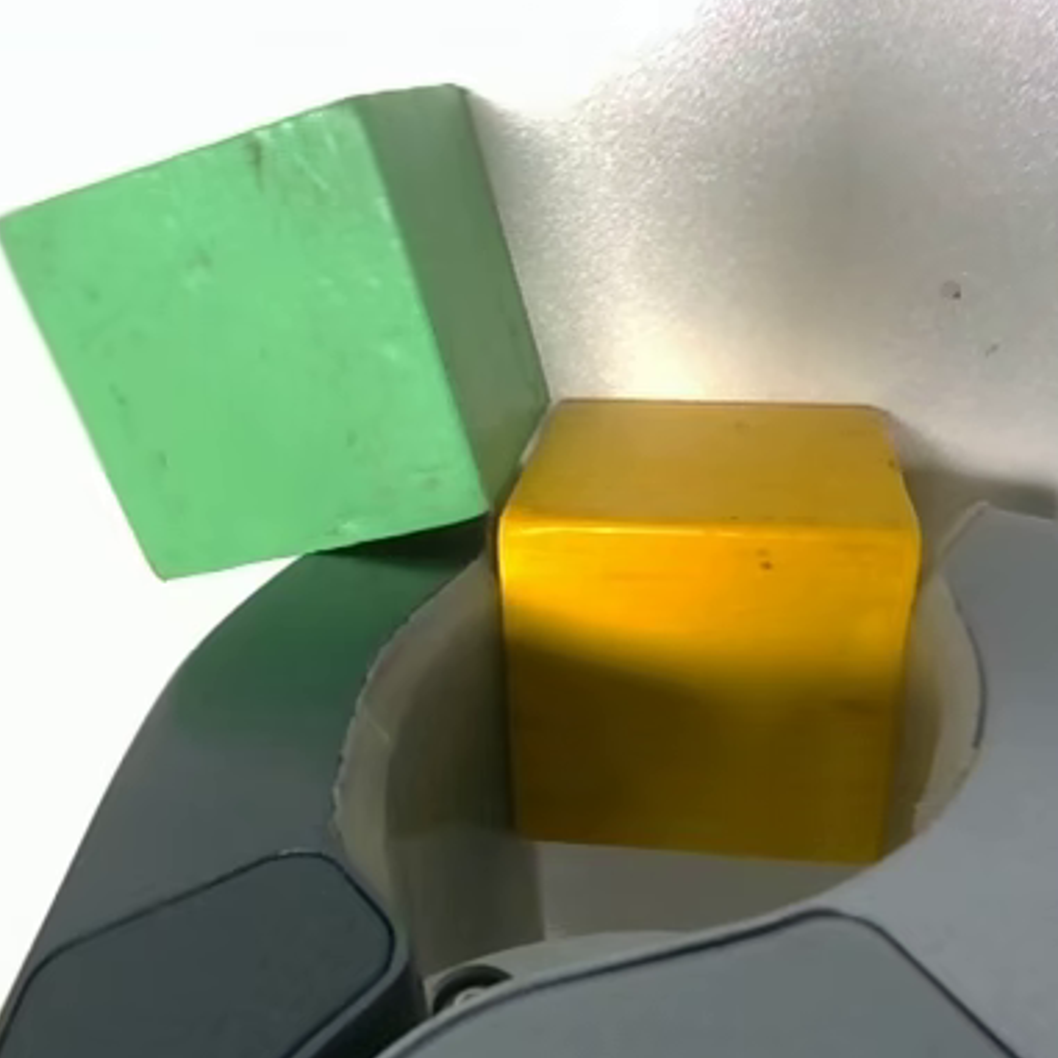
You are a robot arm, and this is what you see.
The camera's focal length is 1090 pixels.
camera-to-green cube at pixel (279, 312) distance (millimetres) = 103
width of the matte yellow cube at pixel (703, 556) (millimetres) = 38
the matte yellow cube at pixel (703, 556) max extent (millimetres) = 53
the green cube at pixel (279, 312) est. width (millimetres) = 50
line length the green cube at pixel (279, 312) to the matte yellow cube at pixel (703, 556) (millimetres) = 46
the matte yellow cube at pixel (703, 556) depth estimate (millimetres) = 101
